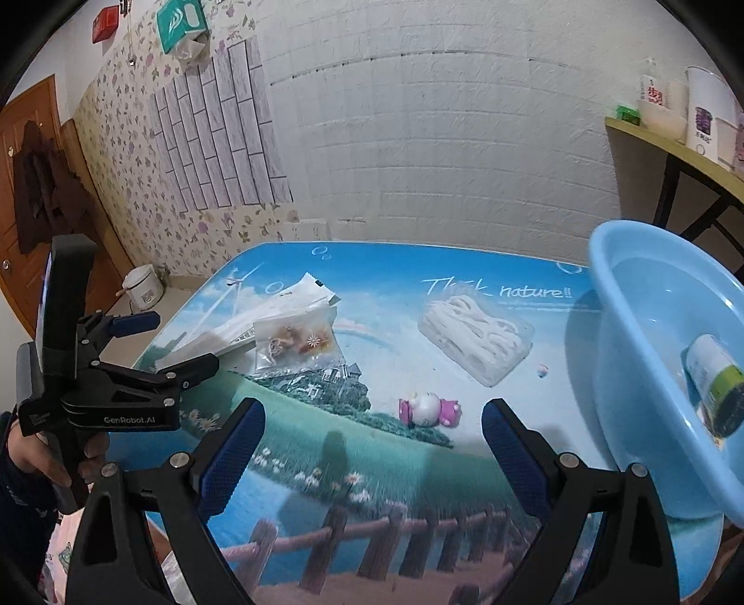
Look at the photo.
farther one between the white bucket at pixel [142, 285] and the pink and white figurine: the white bucket
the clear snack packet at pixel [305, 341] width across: 0.06 m
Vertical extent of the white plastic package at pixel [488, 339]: 0.02 m
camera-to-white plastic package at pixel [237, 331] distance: 0.23 m
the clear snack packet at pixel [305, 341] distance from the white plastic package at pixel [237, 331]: 0.07 m
